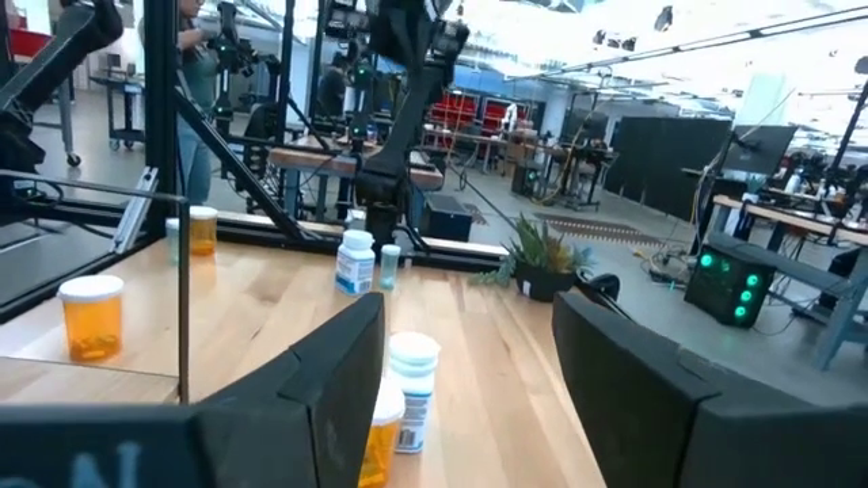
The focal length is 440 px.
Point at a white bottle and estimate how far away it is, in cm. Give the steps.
Position in the image: (414, 350)
Edges: (398, 452), (416, 334)
Apparent span = √((416 − 398)² + (452 − 334)²) = 119 px
Physical span ≈ 9.3 cm
Distance = focal length × physical span / apparent span = 440 × 9.3 / 119 = 34.4 cm
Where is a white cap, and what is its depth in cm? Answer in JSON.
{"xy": [86, 289], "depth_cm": 37.7}
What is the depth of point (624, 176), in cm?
535.2
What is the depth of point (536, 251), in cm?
68.9
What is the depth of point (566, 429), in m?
0.402
